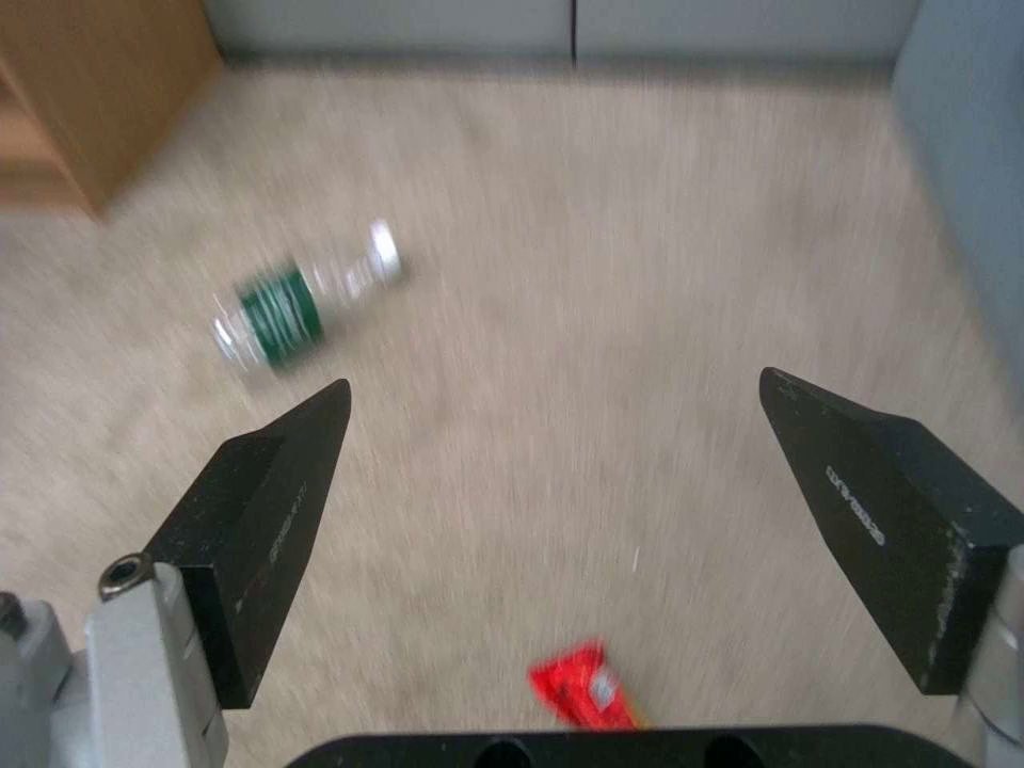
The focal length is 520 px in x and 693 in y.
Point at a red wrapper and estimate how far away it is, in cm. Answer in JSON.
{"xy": [582, 689], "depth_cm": 32.4}
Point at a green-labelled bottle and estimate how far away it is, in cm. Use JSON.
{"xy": [288, 315], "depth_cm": 45.7}
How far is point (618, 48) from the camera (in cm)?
69.8
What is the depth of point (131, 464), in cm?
43.6
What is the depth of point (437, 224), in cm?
57.6
